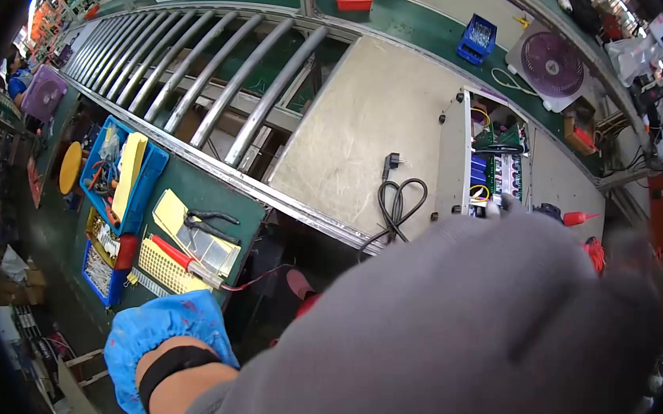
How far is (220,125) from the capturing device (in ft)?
4.112

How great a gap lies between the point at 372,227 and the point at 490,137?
37.2 centimetres

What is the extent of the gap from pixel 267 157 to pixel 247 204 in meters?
0.382

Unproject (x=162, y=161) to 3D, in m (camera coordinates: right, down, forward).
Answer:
(-0.496, -0.129, 0.575)

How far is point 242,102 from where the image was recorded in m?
0.909

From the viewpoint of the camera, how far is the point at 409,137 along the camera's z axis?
24.19 inches

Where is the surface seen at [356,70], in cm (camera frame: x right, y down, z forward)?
(7.0, -40.1, 63.3)

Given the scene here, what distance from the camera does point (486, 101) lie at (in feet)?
1.678

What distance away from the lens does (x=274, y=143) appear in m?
0.914

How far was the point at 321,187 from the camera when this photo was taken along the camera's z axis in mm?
597

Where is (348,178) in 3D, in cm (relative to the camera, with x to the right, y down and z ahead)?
(4.3, -7.0, 60.0)

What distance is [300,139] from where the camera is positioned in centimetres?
62.3

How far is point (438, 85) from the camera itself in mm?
645

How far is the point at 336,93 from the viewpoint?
627 mm
